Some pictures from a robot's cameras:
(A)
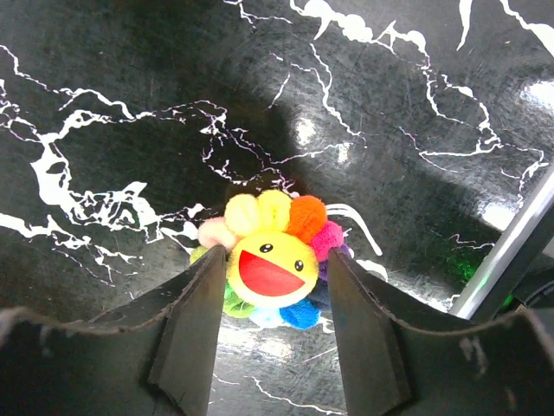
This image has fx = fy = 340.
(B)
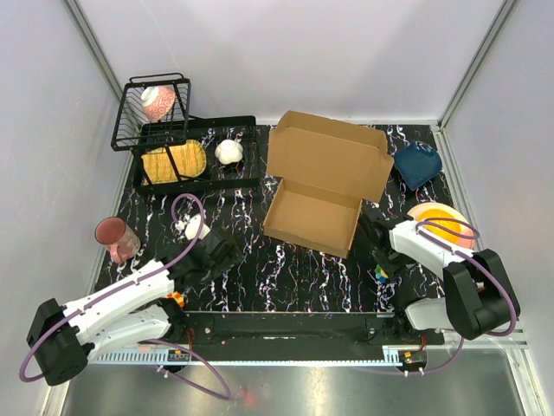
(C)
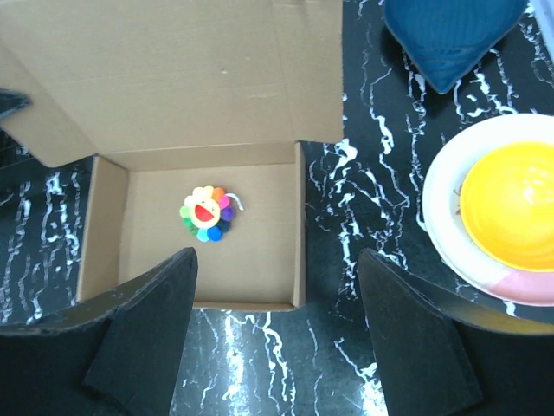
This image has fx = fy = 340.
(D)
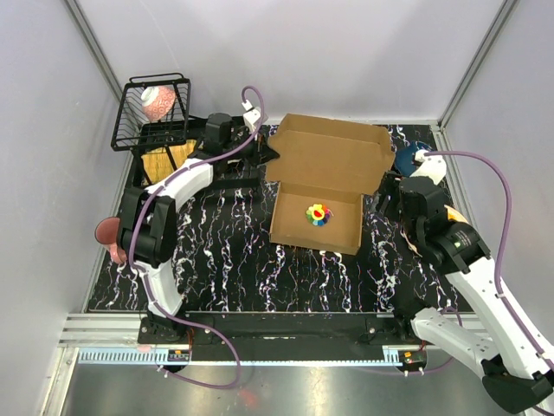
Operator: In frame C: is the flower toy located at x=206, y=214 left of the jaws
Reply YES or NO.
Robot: YES
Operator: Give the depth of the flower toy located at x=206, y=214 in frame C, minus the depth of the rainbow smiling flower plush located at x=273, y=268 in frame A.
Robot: 11.7 in
